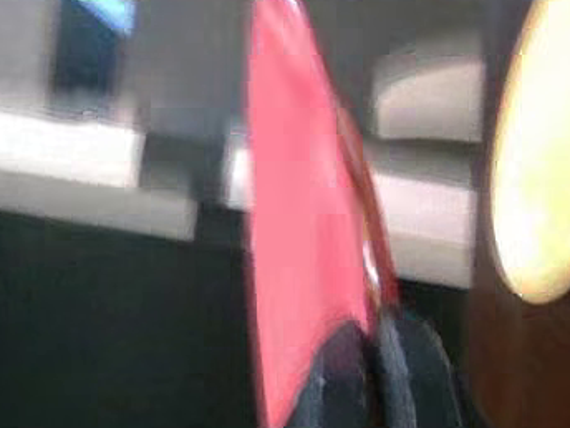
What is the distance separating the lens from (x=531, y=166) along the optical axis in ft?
1.502

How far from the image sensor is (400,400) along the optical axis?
78 mm

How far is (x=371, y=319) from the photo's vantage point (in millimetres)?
107

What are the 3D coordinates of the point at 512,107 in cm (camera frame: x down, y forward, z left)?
(-7.8, 48.7, -16.5)

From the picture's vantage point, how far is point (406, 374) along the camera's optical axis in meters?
0.082

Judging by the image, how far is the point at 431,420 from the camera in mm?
75

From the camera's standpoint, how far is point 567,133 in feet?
1.355

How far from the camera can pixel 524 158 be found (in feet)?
1.532

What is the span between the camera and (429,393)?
7.8cm

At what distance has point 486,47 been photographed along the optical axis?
691 mm

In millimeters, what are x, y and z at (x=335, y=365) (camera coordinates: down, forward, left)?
(19, 84, -6)
